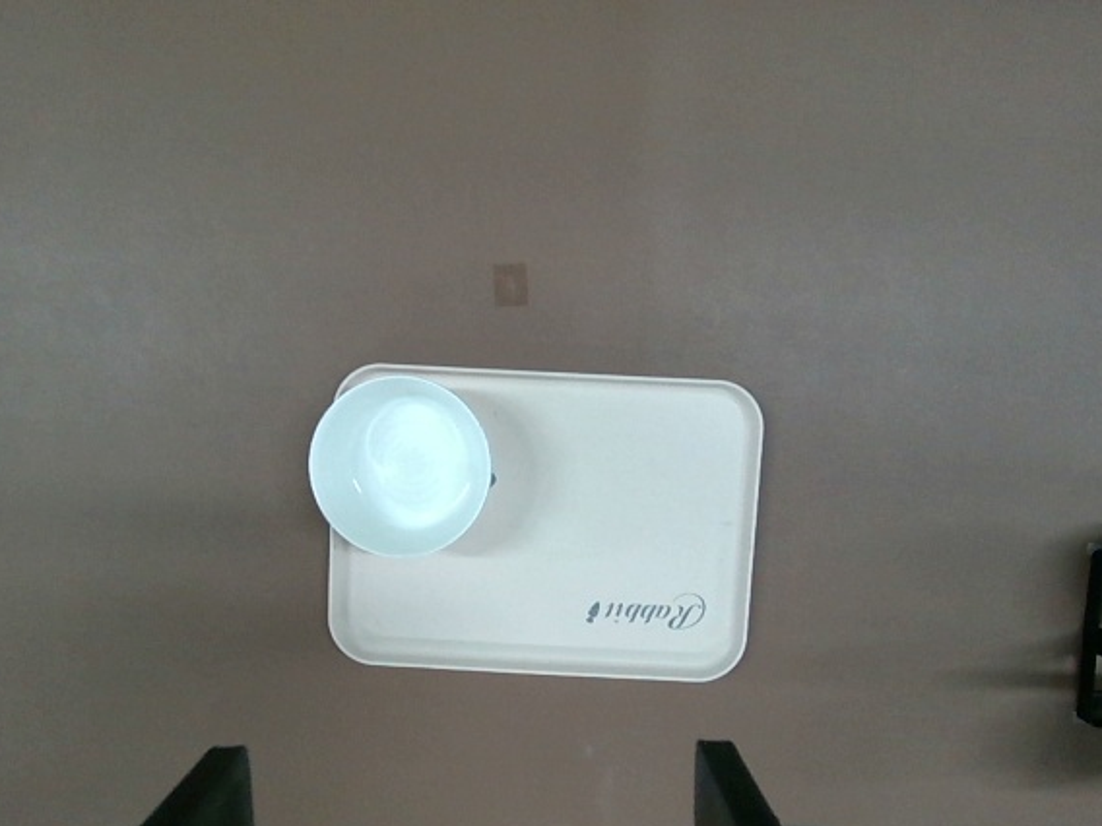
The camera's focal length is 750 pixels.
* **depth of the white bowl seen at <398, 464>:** 53.1 centimetres
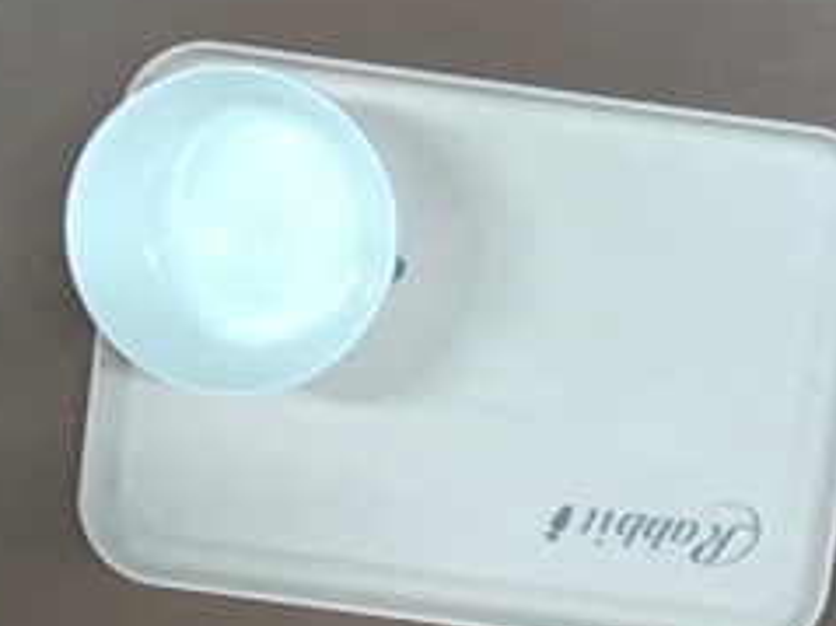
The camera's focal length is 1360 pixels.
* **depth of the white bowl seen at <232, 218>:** 52.8 centimetres
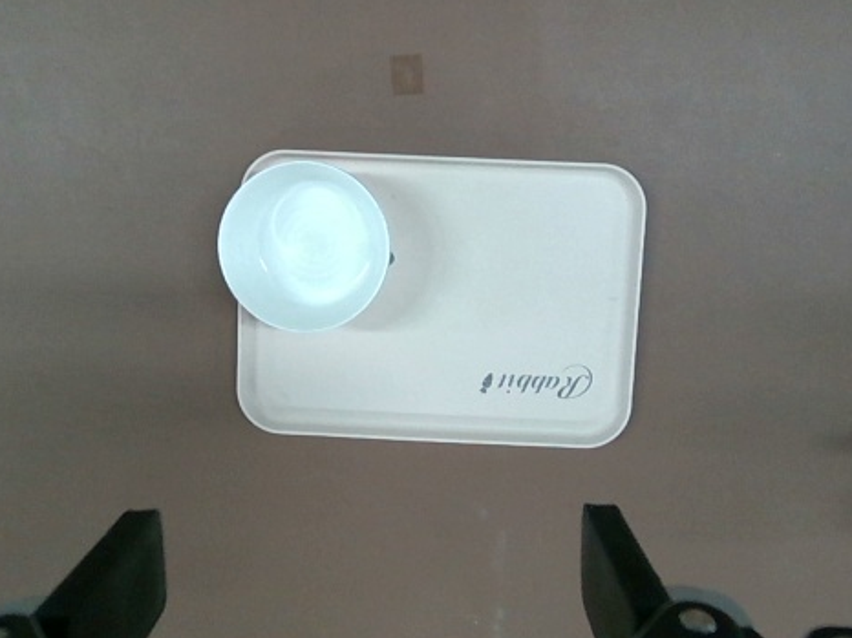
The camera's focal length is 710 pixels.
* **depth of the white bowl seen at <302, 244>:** 53.1 centimetres
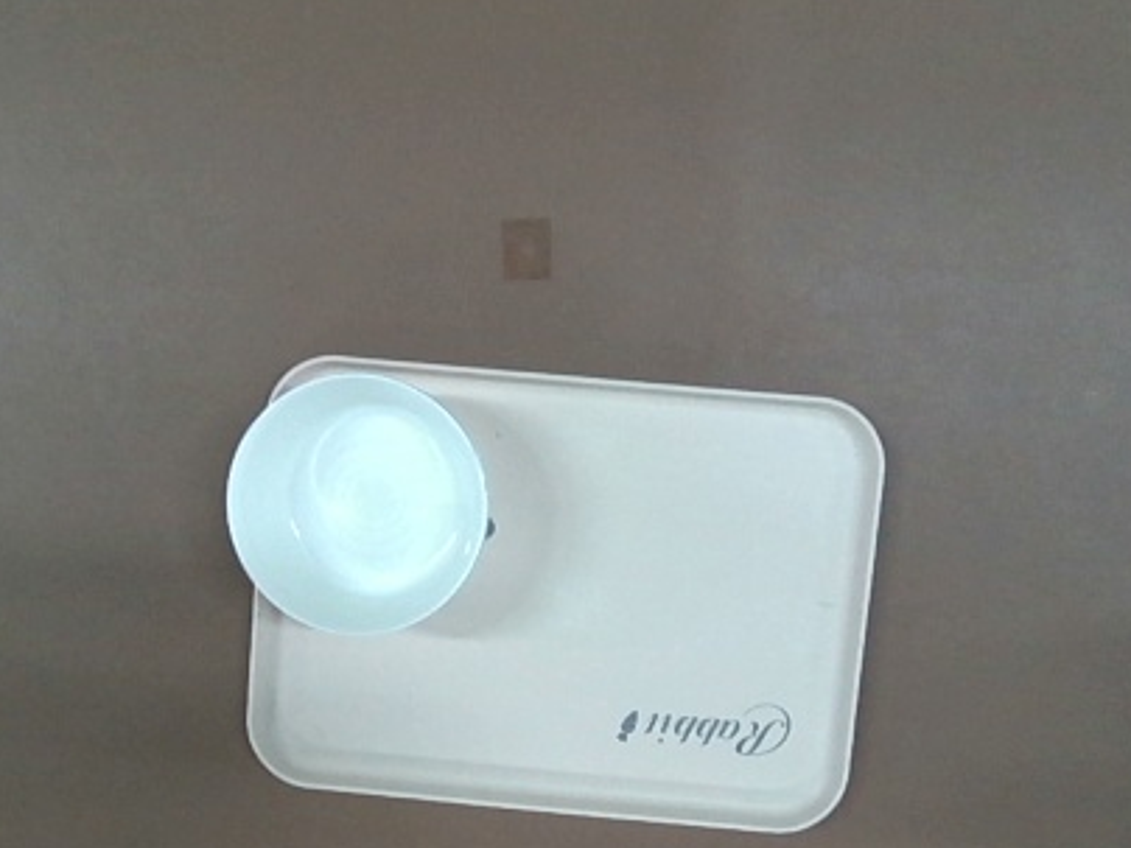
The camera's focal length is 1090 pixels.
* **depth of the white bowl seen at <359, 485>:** 53.2 centimetres
